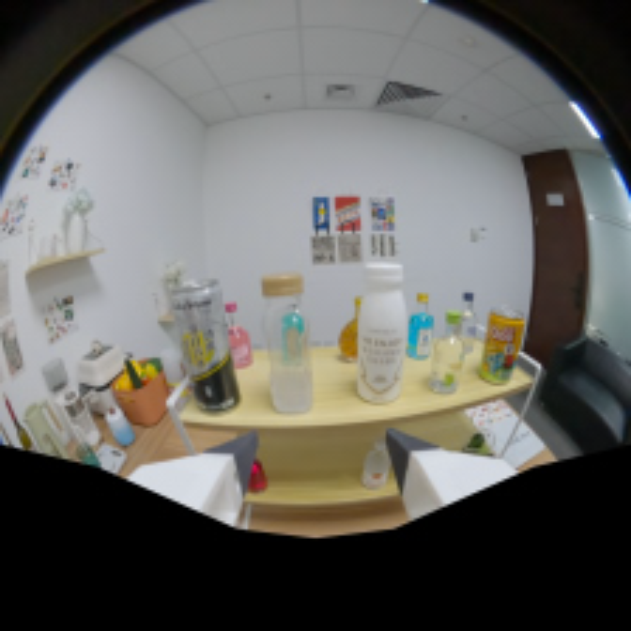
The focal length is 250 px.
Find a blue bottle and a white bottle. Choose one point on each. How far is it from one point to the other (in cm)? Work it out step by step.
Blue bottle: pixel (421, 325), depth ≈ 33.6 cm
White bottle: pixel (381, 330), depth ≈ 23.2 cm
Gap in the image plane ≈ 9.0 cm
Depth gap = 33.6 − 23.2 = 10.4 cm
Straight-line distance = √(gap in the image plane² + depth gap²) = √(9.0² + 10.4²) = 13.8 cm
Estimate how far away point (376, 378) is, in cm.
24.7
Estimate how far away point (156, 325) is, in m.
1.233
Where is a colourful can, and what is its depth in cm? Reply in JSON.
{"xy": [505, 330], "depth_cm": 23.0}
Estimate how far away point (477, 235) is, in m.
1.920
